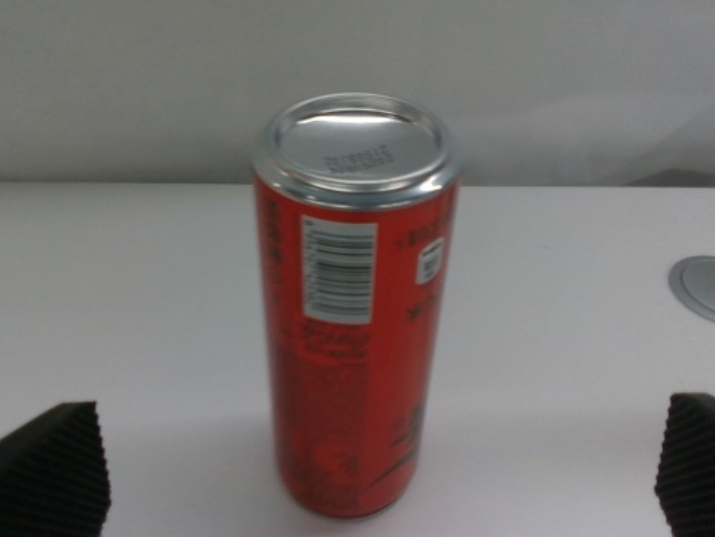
Quick check: how far is pixel x=650, y=306 from pixel x=708, y=24? I need it in cm. Tell me briefly.
19.3cm
Along the viewing direction, how far away is pixel x=708, y=24? I need it in cm. Tell me briefly.
Approximately 41.3cm.
As seen in the photo, which lies farther from the camera: pixel x=429, y=123 or pixel x=605, y=115? Answer in a sentence.
My answer is pixel x=605, y=115.
What's the depth to pixel x=650, y=306? I need it in cm. Answer in a sentence.
The camera is 34.0cm from pixel x=650, y=306.
